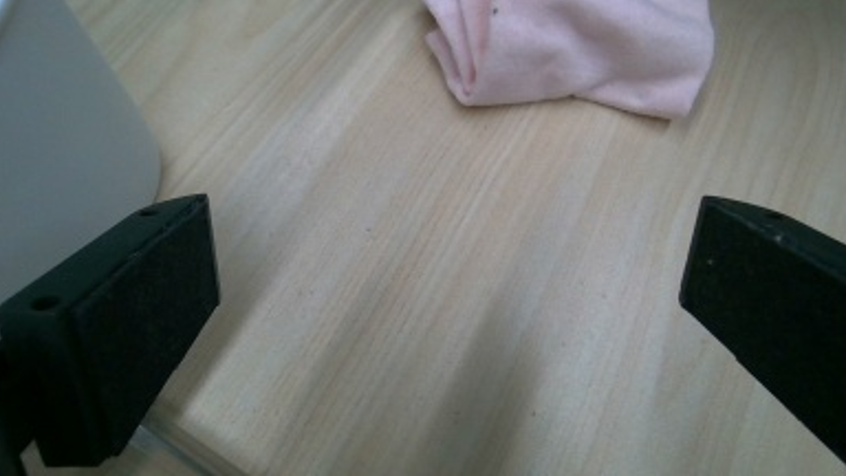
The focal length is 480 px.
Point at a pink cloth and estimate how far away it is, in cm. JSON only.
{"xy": [578, 31], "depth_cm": 15.6}
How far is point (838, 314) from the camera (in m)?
0.061
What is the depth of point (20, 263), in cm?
10.6
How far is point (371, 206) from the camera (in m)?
0.152
